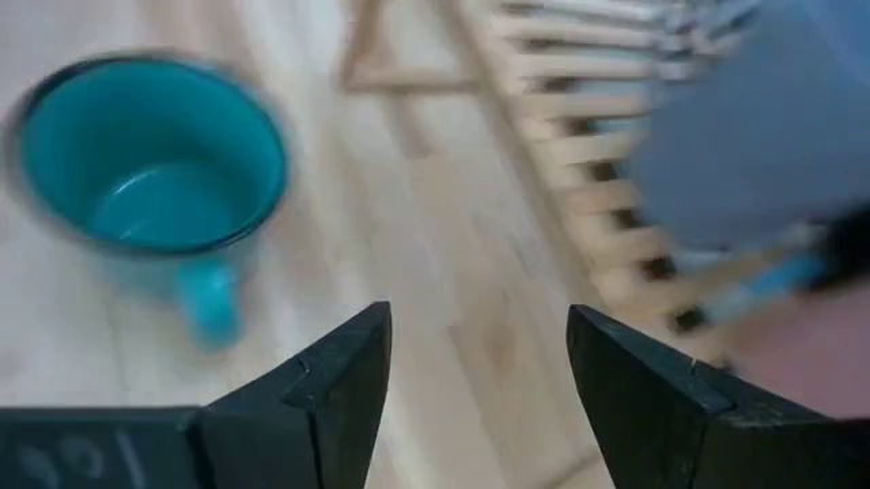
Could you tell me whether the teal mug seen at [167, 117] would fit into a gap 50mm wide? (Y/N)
N.
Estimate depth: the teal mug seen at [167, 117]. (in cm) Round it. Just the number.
23
